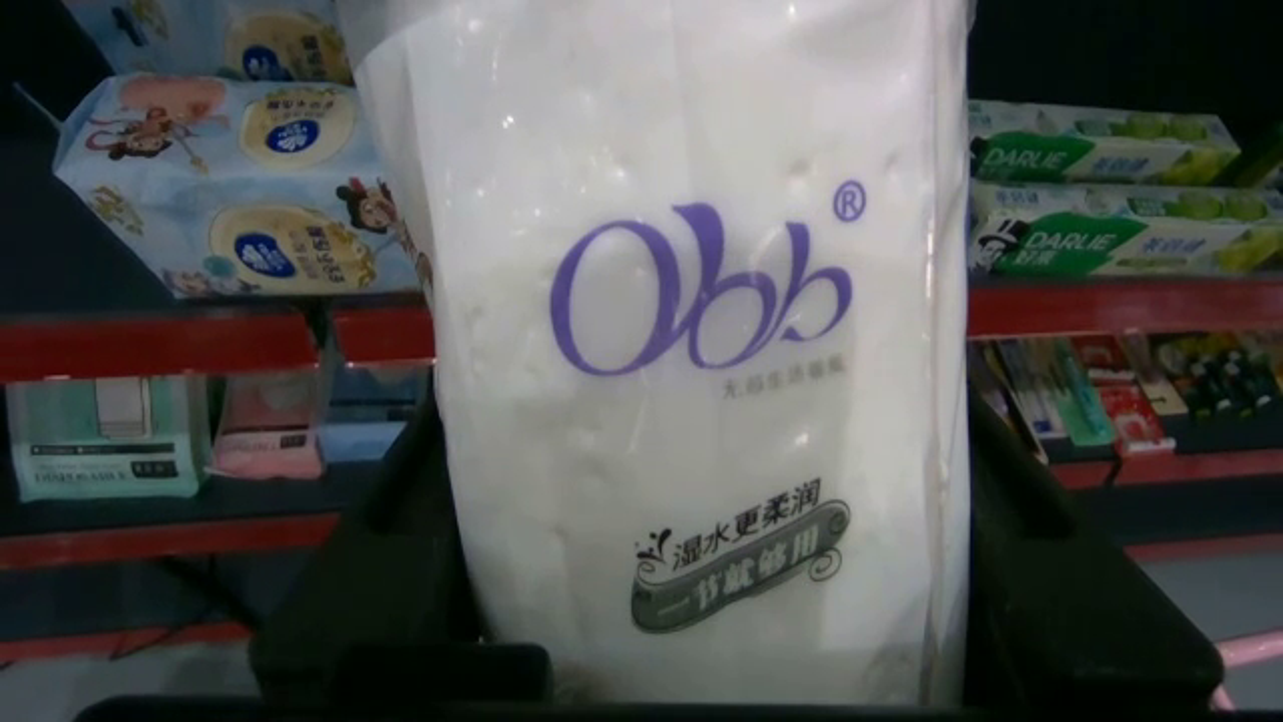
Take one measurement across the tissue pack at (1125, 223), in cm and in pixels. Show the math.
True size: about 5.6 cm
Edges: (1125, 273), (1126, 187)
Apparent size = sqrt((1126 - 1125)^2 + (273 - 187)^2) = 86 px
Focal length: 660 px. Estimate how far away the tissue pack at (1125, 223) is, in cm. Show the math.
Distance from the camera = focal length * true size / apparent size = 660 * 5.6 / 86 = 43.0 cm
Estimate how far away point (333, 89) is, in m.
0.332
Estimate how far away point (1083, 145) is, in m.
0.437
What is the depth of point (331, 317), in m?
0.386
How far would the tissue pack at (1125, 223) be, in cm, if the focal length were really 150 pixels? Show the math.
Distance from the camera = focal length * true size / apparent size = 150 * 5.6 / 86 = 9.8 cm
